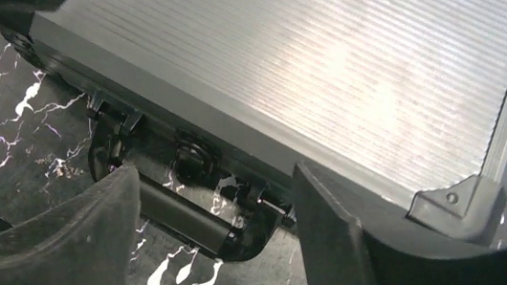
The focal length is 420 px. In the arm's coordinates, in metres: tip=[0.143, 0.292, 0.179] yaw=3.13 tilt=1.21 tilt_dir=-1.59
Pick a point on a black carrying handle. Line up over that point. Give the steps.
Black carrying handle: at (198, 220)
Spot straight below the gripper: (213, 213)
Gap right in the picture ≈ -0.011 m
Gap up in the picture ≈ -0.005 m
Picture right, in the arm's axes = (cos(yaw), sin(yaw)) = (cos(3.13), sin(3.13)) = (-1.000, 0.012)
Picture up, in the arm's axes = (-sin(yaw), cos(yaw)) = (-0.012, -1.000)
Move = gap right · picture right + gap up · picture up = -0.011 · (-1.000, 0.012) + (-0.005) · (-0.012, -1.000) = (0.011, 0.005) m
Goal = tip + move = (0.143, 0.292) + (0.011, 0.005) = (0.154, 0.297) m
Distance to move = √(0.011² + 0.005²) = 0.012 m
Lined up to begin with (within 0.02 m)? 0.012 < 0.02, so yes
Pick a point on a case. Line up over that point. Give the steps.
Case: at (294, 8)
Spot straight below the gripper: (213, 213)
Gap right in the picture ≈ 0.047 m
Gap up in the picture ≈ 0.110 m
Picture right, in the arm's axes = (cos(yaw), sin(yaw)) = (cos(3.13), sin(3.13)) = (-1.000, 0.012)
Picture up, in the arm's axes = (-sin(yaw), cos(yaw)) = (-0.012, -1.000)
Move = gap right · picture right + gap up · picture up = 0.047 · (-1.000, 0.012) + 0.110 · (-0.012, -1.000) = (-0.048, -0.109) m
Goal = tip + move = (0.143, 0.292) + (-0.048, -0.109) = (0.095, 0.183) m
Distance to move = √((-0.048)² + (-0.109)²) = 0.119 m
Lined up to begin with (within 0.02 m)? 0.119 ≥ 0.02, so no
